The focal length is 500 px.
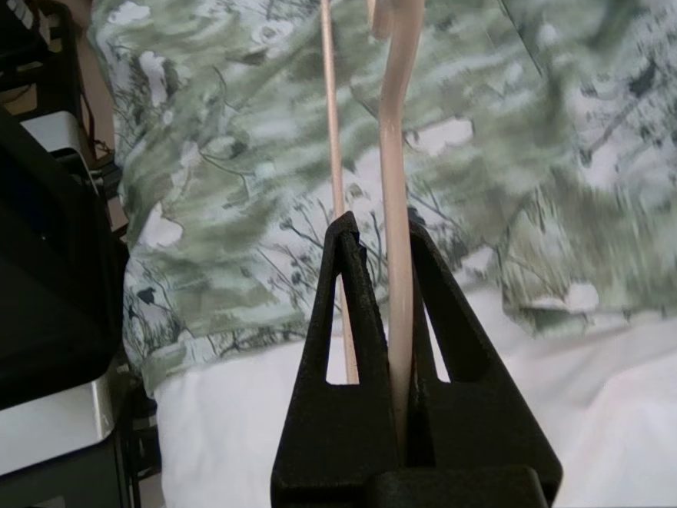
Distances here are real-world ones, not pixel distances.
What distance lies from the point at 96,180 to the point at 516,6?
450 mm

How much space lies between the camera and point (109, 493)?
0.38 metres

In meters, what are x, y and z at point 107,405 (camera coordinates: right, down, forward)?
(-0.187, 0.122, 0.404)

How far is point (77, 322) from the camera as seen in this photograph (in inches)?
16.47

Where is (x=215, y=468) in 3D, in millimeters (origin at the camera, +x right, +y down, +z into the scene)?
(-77, 134, 313)

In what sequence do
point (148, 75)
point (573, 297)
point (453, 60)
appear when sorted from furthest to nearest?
point (148, 75), point (453, 60), point (573, 297)

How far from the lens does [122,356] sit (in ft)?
1.47

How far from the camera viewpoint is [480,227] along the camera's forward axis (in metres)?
0.28

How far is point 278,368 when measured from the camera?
30.9 centimetres

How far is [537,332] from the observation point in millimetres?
255

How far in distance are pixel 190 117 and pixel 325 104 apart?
111 millimetres

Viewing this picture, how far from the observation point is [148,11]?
489 mm

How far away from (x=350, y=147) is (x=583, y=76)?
5.71 inches

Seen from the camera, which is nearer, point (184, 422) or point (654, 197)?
point (654, 197)

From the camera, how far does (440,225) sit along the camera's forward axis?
0.30 metres

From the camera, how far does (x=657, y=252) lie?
0.24 m

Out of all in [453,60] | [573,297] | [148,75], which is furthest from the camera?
[148,75]

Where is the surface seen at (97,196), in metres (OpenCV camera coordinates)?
(-0.258, -0.062, 0.535)

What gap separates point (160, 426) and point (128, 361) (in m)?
0.11

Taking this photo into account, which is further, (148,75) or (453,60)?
(148,75)

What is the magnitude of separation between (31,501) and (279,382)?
0.23 metres

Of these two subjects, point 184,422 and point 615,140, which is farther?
point 184,422
